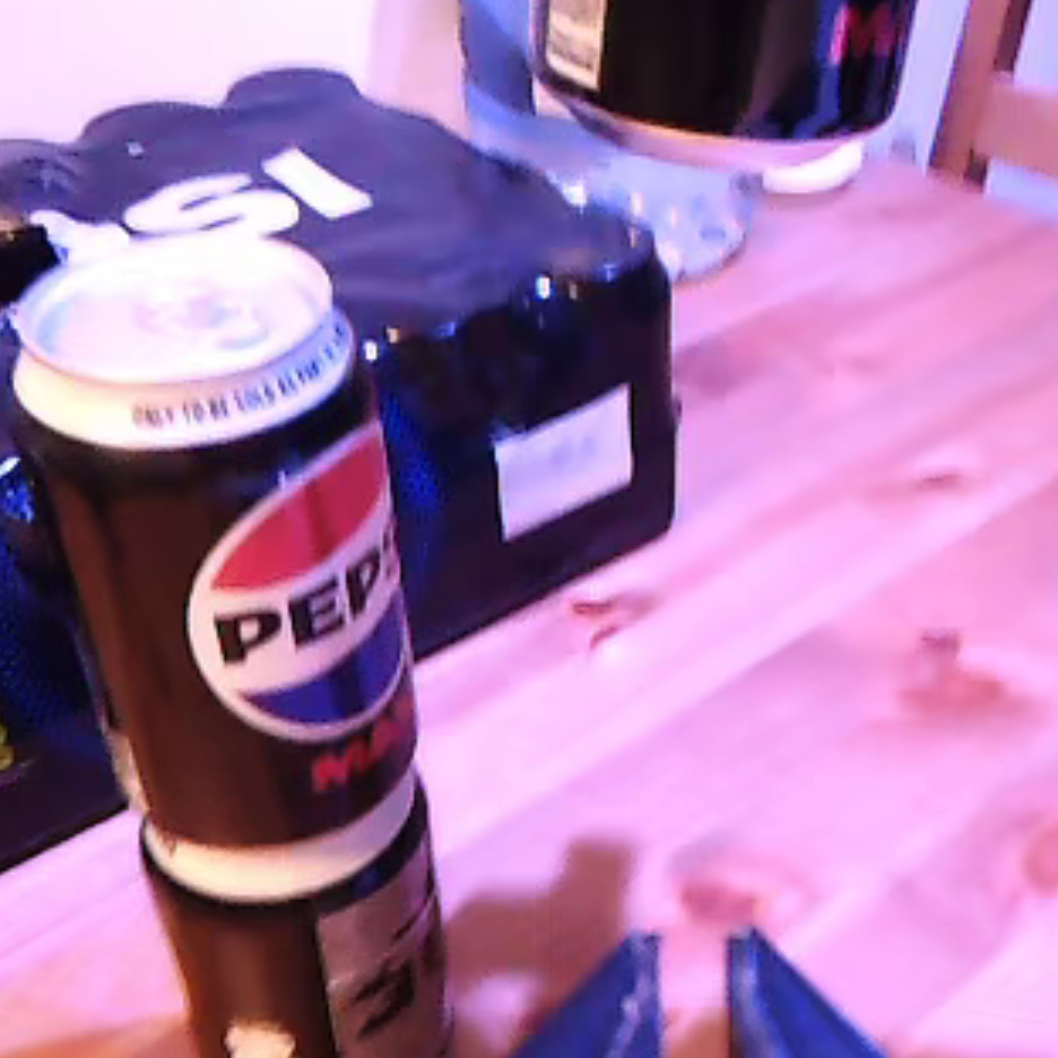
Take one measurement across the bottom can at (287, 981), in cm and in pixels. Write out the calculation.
Actual size ≈ 5.9 cm
Endpoints: (189, 999), (443, 953)
Size in pixels = √((443 - 189)² + (999 - 953)²) = 258 px
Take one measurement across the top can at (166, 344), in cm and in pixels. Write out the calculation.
Actual size ≈ 5.6 cm
Endpoints: (14, 370), (342, 315)
Size in pixels = √((342 - 14)² + (370 - 315)²) = 333 px
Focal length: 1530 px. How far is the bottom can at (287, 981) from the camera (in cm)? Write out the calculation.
Depth = focal length × actual size / size in pixels = 1530 × 5.9 / 258 = 35.0 cm
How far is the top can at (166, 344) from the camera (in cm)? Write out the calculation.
Depth = focal length × actual size / size in pixels = 1530 × 5.6 / 333 = 25.7 cm
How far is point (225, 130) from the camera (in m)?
0.623
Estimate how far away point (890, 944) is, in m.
0.452
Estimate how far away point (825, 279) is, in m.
0.785
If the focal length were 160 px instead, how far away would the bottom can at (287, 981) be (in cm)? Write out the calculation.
Depth = focal length × actual size / size in pixels = 160 × 5.9 / 258 = 3.7 cm
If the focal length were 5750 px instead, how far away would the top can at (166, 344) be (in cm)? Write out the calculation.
Depth = focal length × actual size / size in pixels = 5750 × 5.6 / 333 = 96.7 cm
